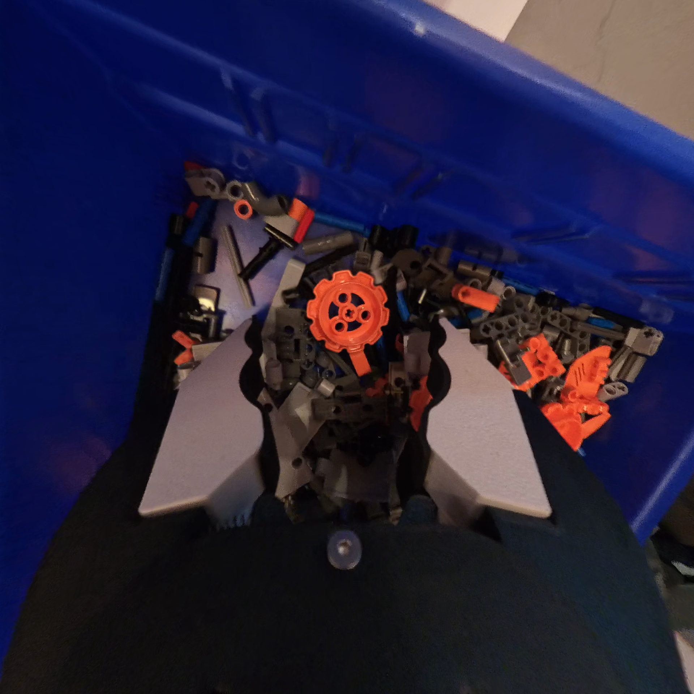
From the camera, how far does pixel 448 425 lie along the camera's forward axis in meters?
0.077

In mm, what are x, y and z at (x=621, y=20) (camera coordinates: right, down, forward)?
(127, -151, 134)

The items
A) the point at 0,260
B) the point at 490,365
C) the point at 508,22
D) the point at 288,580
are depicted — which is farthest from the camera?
the point at 508,22

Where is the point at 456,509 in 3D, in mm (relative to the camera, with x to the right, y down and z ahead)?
(25, 37, 66)

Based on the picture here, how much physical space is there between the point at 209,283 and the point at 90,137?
0.220 feet

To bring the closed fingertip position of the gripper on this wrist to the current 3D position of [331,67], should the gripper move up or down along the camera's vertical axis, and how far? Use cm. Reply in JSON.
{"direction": "up", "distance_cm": 3.6}

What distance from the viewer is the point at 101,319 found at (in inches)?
4.10

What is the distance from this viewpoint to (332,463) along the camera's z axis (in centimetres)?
16.0

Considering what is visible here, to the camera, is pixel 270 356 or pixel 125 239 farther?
pixel 270 356

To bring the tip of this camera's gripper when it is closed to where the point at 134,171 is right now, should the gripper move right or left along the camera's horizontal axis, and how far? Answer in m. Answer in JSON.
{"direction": "left", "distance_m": 0.073}

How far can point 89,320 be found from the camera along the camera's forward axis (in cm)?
9.9

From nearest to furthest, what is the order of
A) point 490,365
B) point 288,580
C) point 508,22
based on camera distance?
point 288,580
point 490,365
point 508,22

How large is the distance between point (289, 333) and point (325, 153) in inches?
3.03

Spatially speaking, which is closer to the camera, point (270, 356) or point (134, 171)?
point (134, 171)

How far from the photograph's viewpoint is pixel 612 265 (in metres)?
0.100

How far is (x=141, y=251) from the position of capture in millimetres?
115

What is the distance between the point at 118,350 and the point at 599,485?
0.160 m

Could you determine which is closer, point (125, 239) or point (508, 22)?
point (125, 239)

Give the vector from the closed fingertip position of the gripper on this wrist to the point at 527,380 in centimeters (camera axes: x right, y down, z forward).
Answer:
(9.4, 3.3, 0.0)

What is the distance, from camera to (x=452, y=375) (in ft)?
0.306

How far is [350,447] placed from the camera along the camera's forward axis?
0.513 ft

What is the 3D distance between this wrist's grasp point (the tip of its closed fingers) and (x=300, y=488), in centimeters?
9.9

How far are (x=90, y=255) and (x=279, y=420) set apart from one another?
3.89 inches

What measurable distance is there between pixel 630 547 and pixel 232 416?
8.9 cm

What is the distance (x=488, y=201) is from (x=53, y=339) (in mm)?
134

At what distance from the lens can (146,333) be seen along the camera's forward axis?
0.133 meters

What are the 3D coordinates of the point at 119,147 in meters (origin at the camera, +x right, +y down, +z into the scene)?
(-0.071, -0.062, 0.091)
